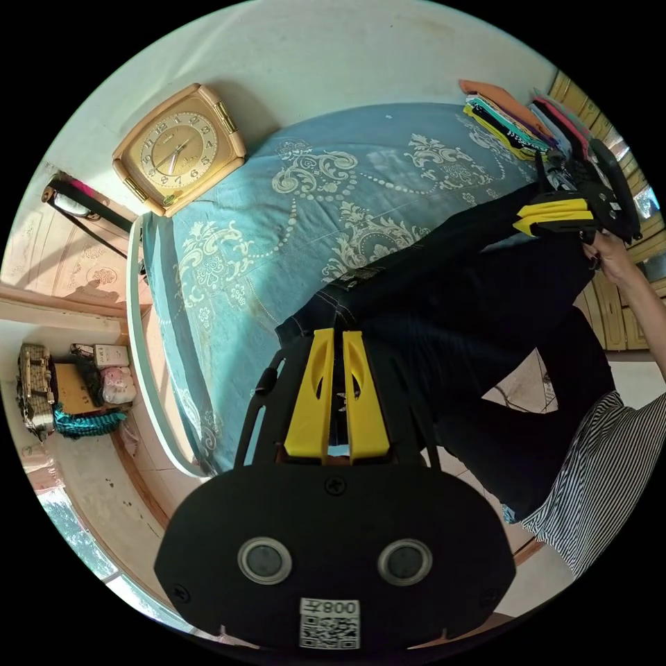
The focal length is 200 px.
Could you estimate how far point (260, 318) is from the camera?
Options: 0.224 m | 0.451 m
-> 0.451 m
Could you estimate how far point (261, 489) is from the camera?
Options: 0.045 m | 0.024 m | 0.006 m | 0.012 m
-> 0.045 m
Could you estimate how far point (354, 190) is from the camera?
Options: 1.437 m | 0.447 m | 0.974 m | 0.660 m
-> 0.447 m
